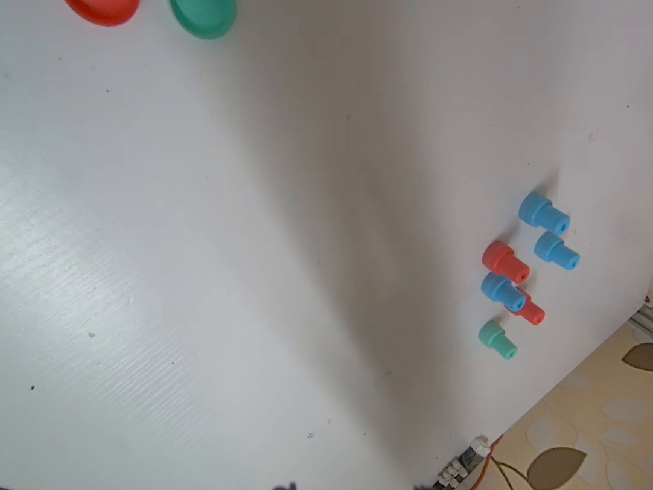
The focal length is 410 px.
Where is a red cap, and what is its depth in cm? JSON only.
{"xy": [498, 257], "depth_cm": 36.9}
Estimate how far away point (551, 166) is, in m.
0.366
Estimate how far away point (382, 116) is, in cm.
24.3
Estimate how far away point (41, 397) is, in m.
0.221
